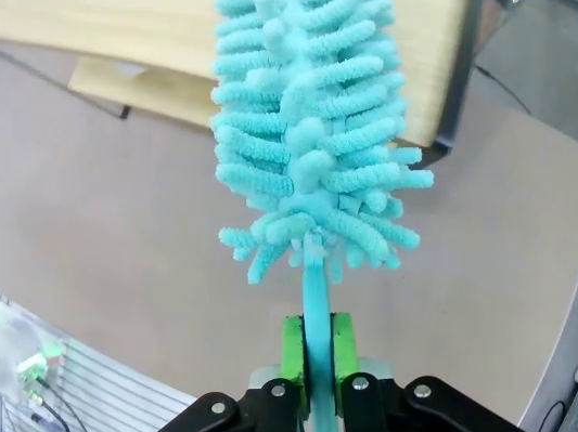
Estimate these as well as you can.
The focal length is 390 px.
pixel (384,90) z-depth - 116 millimetres
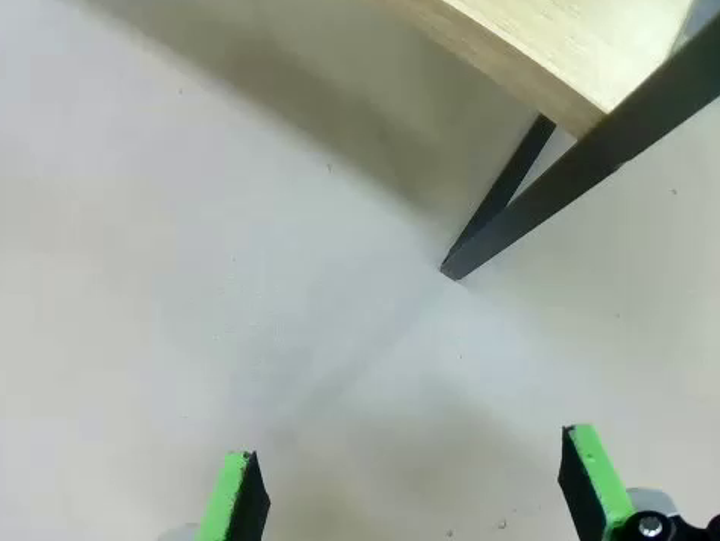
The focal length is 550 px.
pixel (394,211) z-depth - 267 millimetres
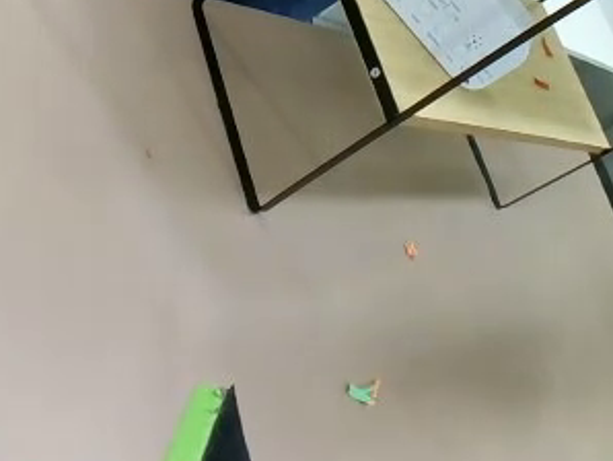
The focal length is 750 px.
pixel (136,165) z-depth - 533 millimetres
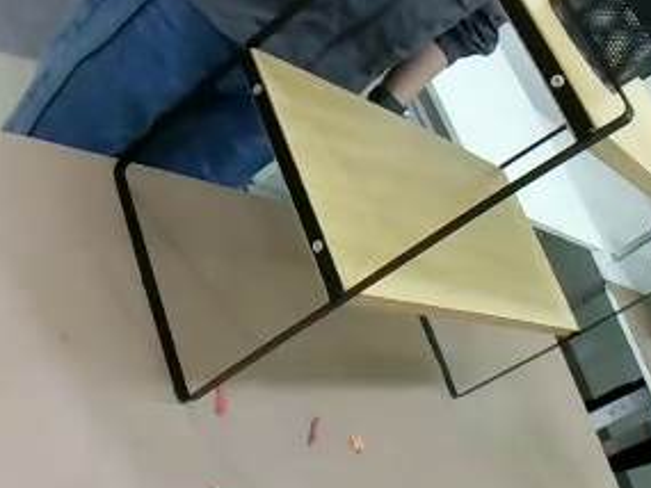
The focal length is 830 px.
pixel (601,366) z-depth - 2152 millimetres
